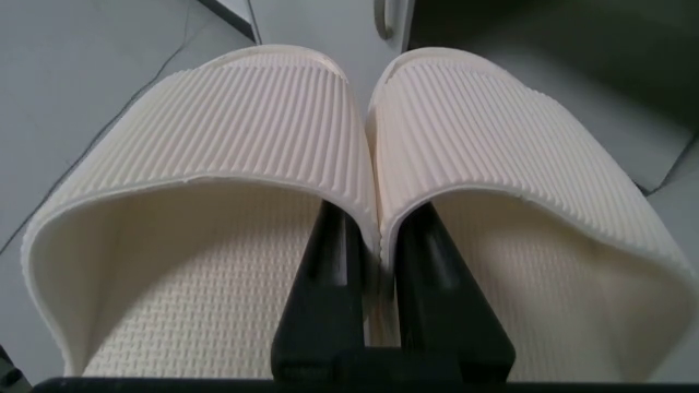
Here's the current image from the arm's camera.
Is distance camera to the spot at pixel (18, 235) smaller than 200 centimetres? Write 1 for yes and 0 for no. 1
